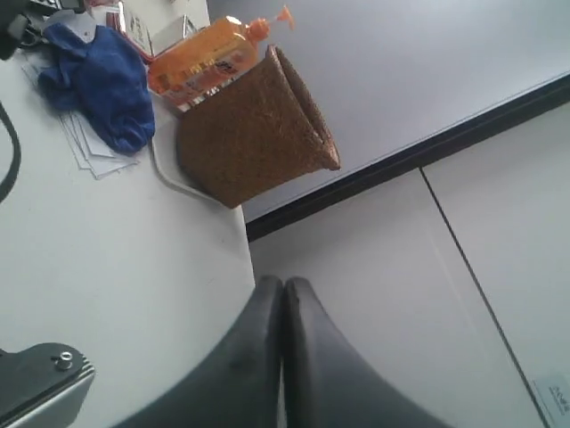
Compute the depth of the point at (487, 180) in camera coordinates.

1.25m

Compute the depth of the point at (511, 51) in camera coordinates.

1.29m

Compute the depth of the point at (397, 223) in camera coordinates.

1.32m

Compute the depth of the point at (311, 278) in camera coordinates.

1.37m

